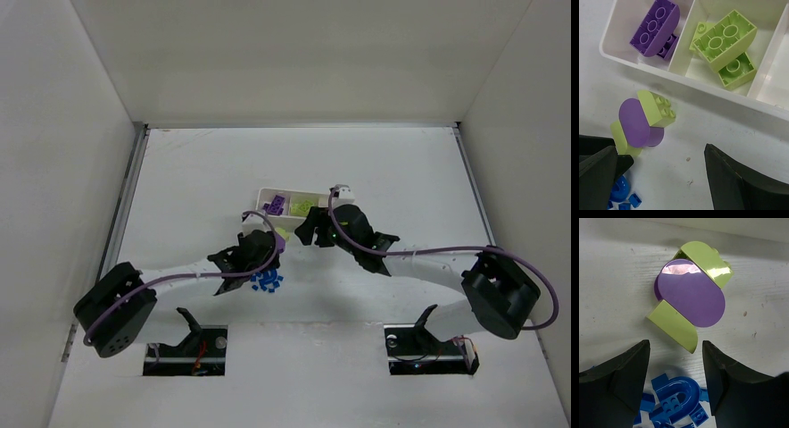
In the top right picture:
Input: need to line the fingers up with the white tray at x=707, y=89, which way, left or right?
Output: right
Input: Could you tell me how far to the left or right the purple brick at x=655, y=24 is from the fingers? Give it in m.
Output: left by 0.007
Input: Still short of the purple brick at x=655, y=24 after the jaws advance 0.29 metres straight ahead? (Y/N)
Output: N
